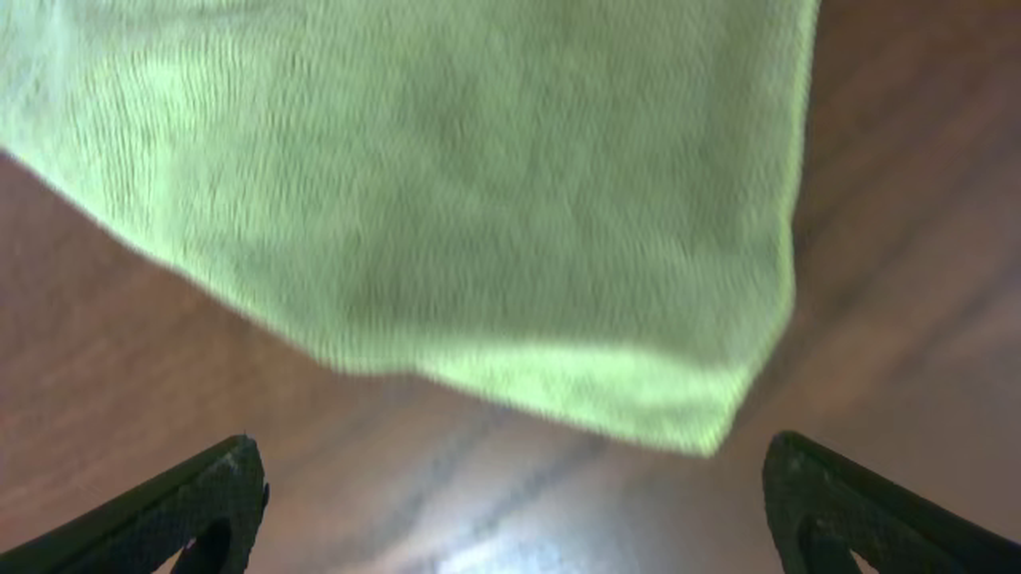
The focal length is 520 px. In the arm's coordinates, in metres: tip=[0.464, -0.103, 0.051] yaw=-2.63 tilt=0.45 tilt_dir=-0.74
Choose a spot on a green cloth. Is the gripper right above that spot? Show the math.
Green cloth: pixel (469, 182)
Where the gripper would land: (535, 404)
Gap right in the picture: about -0.019 m
Gap up in the picture: about 0.064 m
Picture right, in the arm's axes = (cos(yaw), sin(yaw)) = (cos(-2.63), sin(-2.63)) = (-0.872, -0.490)
Picture up, in the arm's axes = (-sin(yaw), cos(yaw)) = (0.490, -0.872)
Move = gap right * picture right + gap up * picture up = -0.019 * (-0.872, -0.490) + 0.064 * (0.490, -0.872) = (0.048, -0.046) m
New position = tip + move = (0.464, -0.103) + (0.048, -0.046) = (0.512, -0.149) m
Length of the move = sqrt(0.048^2 + (-0.046)^2) = 0.066 m
Lined up (within 0.02 m)? 0.066 >= 0.02, so no
